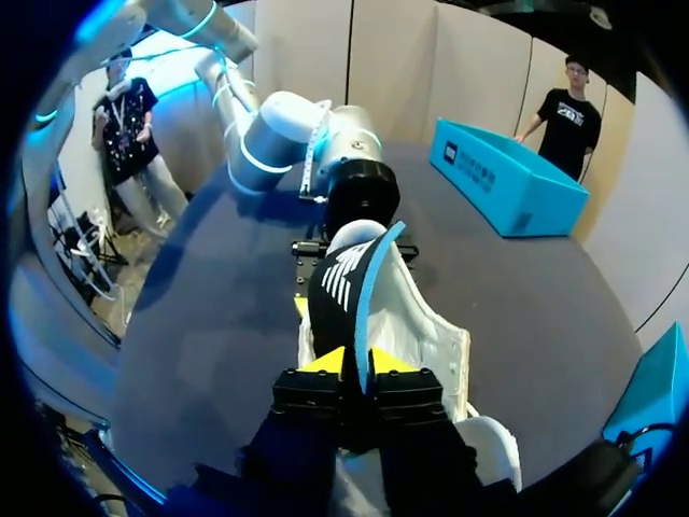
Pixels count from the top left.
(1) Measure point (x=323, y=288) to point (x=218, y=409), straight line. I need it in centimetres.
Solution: 17.0 cm
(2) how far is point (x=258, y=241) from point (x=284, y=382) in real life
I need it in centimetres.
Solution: 28.6 cm
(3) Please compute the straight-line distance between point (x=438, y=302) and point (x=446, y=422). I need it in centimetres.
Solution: 21.4 cm
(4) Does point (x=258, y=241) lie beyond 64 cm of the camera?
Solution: nope
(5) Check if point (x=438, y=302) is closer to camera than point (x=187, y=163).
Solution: yep
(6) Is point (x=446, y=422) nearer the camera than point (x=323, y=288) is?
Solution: yep
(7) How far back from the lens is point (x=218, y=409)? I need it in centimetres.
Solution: 15.4 cm
